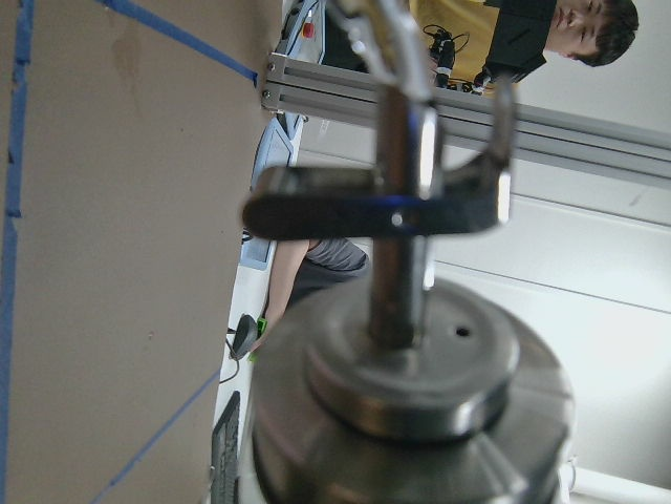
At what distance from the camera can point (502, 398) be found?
0.131 m

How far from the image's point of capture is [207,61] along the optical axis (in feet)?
1.465

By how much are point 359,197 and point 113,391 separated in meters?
0.374

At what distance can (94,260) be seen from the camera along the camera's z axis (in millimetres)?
346

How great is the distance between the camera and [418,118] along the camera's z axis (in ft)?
0.395

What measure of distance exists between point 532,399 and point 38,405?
1.040 feet

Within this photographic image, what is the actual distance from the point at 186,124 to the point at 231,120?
10.8 cm

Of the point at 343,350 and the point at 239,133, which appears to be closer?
the point at 343,350

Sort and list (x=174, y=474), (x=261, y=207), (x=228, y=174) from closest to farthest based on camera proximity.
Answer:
(x=261, y=207) < (x=228, y=174) < (x=174, y=474)

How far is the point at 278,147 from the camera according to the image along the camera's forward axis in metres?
1.008

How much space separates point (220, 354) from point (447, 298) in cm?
58.3

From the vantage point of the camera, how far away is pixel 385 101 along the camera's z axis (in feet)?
0.408

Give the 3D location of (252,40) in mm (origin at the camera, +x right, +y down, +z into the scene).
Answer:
(-94, -233, 538)

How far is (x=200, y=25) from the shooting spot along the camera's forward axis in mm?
420

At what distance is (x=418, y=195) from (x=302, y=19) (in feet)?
3.090

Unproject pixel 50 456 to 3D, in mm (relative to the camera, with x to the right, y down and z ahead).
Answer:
(-204, 146, 344)

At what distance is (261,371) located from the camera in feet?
0.480

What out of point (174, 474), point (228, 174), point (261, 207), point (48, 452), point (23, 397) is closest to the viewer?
point (261, 207)

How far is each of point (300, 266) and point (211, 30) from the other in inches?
40.69

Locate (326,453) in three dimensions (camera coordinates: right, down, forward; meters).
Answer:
(-0.003, 0.051, 0.122)

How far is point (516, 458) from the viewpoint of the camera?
0.120 meters

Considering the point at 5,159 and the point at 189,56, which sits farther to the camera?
the point at 189,56

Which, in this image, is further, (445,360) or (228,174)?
(228,174)
